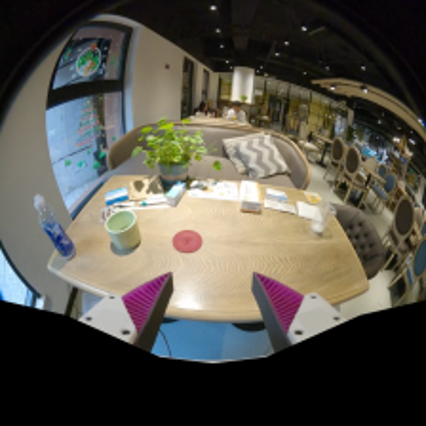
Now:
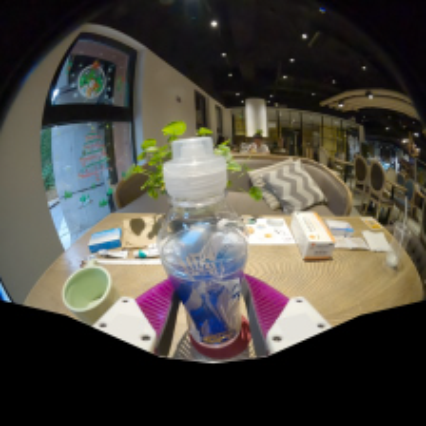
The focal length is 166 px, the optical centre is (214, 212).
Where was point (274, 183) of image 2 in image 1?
[244, 152]
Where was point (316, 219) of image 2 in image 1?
[255, 186]
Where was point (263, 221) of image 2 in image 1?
[221, 184]
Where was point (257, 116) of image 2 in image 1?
[244, 83]
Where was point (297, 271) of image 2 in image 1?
[234, 216]
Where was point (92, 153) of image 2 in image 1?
[87, 123]
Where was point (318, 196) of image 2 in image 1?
[281, 168]
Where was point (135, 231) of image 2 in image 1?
[138, 189]
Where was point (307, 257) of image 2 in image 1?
[242, 209]
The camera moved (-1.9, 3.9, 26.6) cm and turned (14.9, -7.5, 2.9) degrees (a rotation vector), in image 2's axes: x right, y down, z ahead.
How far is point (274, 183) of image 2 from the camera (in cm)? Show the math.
In image 1: (244, 152)
Lens distortion: too large to triangulate
Depth ≈ 116.4 cm
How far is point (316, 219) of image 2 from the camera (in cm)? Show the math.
In image 1: (255, 186)
Lens distortion: too large to triangulate
Depth ≈ 38.5 cm
